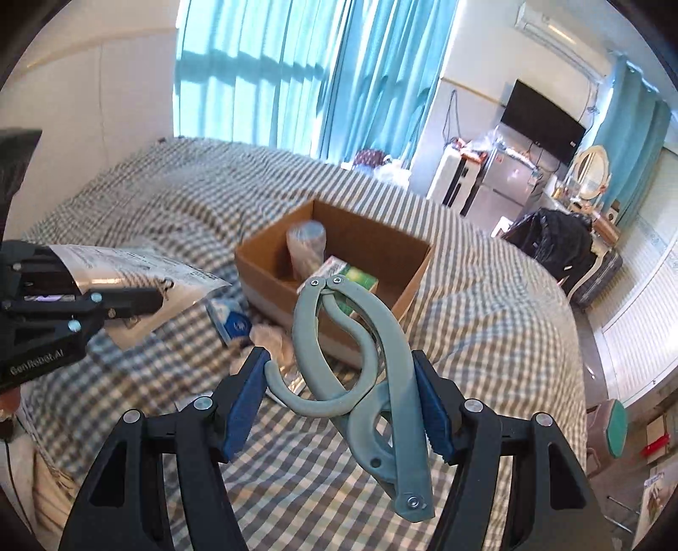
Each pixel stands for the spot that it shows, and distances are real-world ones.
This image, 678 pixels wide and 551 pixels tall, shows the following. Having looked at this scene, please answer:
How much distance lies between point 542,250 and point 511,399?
1.11 m

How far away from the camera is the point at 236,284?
1.388 feet

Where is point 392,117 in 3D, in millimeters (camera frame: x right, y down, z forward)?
(480, -1481, 1939)

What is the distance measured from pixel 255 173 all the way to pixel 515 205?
184.5cm

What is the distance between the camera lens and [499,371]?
326 millimetres

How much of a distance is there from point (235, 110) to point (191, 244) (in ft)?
3.84

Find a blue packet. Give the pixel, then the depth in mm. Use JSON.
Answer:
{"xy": [230, 322], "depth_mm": 337}

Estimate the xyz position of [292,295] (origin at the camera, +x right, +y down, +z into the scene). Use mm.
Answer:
(-54, 12, 303)

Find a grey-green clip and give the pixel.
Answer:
[360, 360]

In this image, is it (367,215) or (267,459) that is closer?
(267,459)

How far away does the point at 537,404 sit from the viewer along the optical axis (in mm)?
275

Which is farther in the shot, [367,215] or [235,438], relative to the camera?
[367,215]

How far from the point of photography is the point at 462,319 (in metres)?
0.42

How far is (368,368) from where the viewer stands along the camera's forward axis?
0.10 metres

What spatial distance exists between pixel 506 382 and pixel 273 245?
415 mm

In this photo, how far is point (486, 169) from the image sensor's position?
5.051 ft

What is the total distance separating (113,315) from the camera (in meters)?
0.10

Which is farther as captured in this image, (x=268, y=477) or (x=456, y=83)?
(x=456, y=83)

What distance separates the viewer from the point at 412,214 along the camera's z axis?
62.5cm
